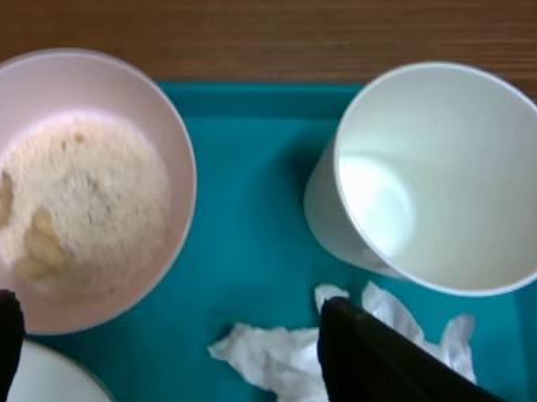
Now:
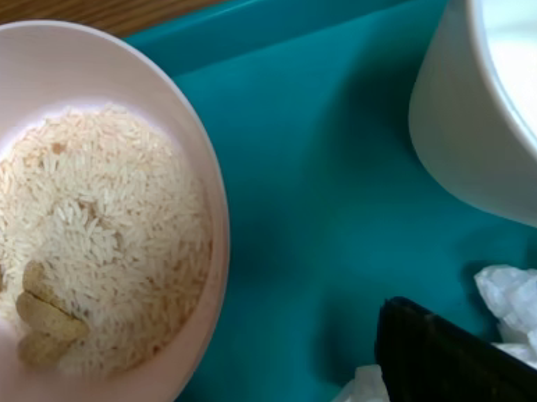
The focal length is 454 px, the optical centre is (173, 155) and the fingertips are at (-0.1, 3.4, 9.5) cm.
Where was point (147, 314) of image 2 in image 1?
[113, 264]
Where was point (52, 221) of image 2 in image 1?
[64, 187]
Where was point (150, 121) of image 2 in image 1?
[148, 141]
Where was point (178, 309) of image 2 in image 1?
[134, 267]
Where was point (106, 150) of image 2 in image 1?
[113, 150]
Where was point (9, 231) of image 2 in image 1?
[26, 185]
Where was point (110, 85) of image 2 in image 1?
[131, 110]
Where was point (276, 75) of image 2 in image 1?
[235, 138]
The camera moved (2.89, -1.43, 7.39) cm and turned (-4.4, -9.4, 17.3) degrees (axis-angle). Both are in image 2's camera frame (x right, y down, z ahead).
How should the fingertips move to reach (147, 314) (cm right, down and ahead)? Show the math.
Same point in image 1: (113, 264)
Lens distortion: small
Without the rotation = (113, 264) rotated by (4.4, 9.4, -17.3) degrees = (216, 229)
Shift in y = 229 − 314 = -85 px
Pixels from centre = 229 − 155 = 74 px
Depth = (focal length × move down − pixels from centre × move ahead) ÷ shift = (454 × (-1.43) − 74 × 7.39) ÷ (-85) = (-649.22 − 546.86) ÷ (-85) = -1196.08 ÷ (-85) = 14.1 cm
Right of the camera = (x − centre x) × depth ÷ focal length = (147 − 173) × 14.1 ÷ 454 = -0.8 cm
Down from the camera = (y − centre y) × depth ÷ focal length = (314 − 155) × 14.1 ÷ 454 = 4.9 cm
Offset = (right, down, depth) − fingertips = (-0.8, 4.9, 14.1) − (-0.1, 3.4, 9.5) = (-0.7, 1.5, 4.6) cm
Would closing now pinch that exact spot? no
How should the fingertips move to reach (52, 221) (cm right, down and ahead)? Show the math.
Same point in image 1: (64, 187)
Lens distortion: small
Without the rotation = (64, 187) rotated by (4.4, 9.4, -17.3) degrees = (148, 171)
Shift in x = 148 − 52 = 96 px
Pixels from centre = 148 − 173 = -25 px
Depth = (focal length × move right − pixels from centre × move ahead) ÷ shift = (454 × 2.89 − (-25) × 7.39) ÷ 96 = (1312.06 − (-184.75)) ÷ 96 = 1496.81 ÷ 96 = 15.6 cm
Right of the camera = (x − centre x) × depth ÷ focal length = (52 − 173) × 15.6 ÷ 454 = -4.2 cm
Down from the camera = (y − centre y) × depth ÷ focal length = (221 − 155) × 15.6 ÷ 454 = 2.3 cm
Offset = (right, down, depth) − fingertips = (-4.2, 2.3, 15.6) − (-0.1, 3.4, 9.5) = (-4.1, -1.1, 6.1) cm
Would closing now pinch that exact spot? no
